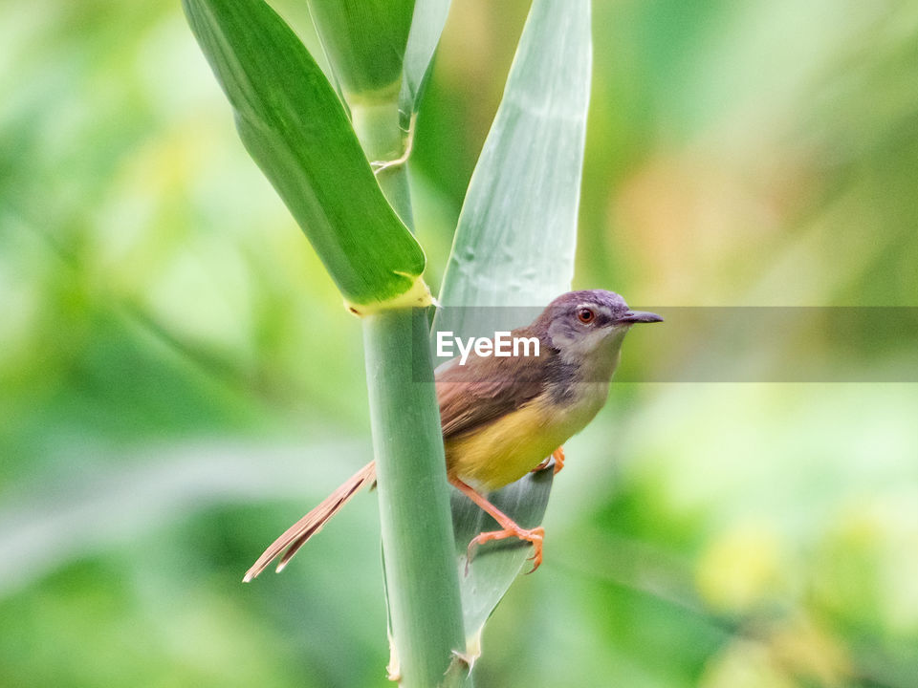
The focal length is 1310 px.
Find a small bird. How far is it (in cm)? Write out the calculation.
Location: (508, 414)
Edges: (244, 579), (644, 311)
Size in the image = √((644 - 244)² + (579 - 311)²) = 481 px
Actual size ≈ 14.9 cm
Depth = focal length × actual size / size in the image = 1310 × 14.9 / 481 = 40.6 cm
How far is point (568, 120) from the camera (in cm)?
34.2
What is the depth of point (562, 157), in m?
0.340
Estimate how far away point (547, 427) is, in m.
0.385
